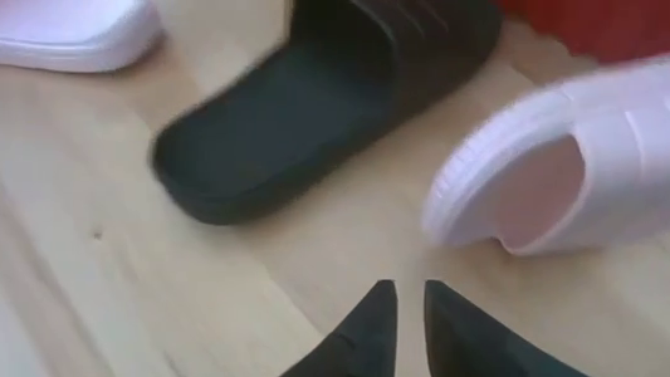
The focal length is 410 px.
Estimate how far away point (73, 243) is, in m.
0.249
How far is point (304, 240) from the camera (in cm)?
25.2
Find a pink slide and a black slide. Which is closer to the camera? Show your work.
Pink slide: pixel (605, 157), depth ~ 15.9 cm
Black slide: pixel (375, 55), depth ~ 26.4 cm
Compare the depths: 15.9 < 26.4
Answer: pink slide
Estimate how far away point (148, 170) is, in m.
0.272
